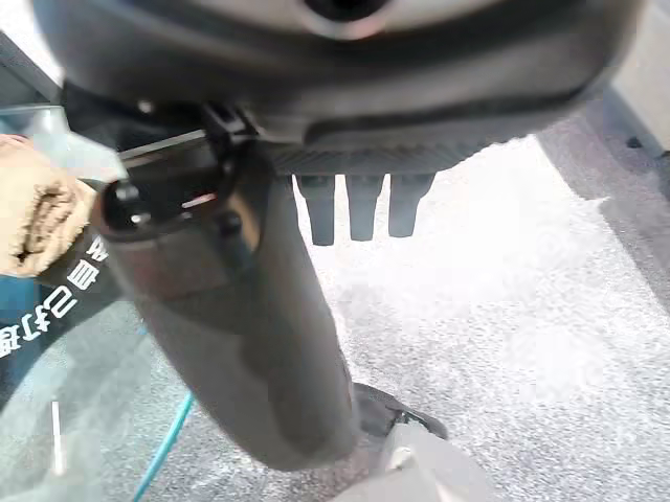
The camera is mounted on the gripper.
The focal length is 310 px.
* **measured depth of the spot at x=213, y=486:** 0.545 m
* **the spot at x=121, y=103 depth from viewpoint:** 0.049 m
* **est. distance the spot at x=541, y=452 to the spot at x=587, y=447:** 0.068 m
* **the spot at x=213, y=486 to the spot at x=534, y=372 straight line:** 0.578 m
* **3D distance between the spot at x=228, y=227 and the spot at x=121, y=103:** 0.025 m
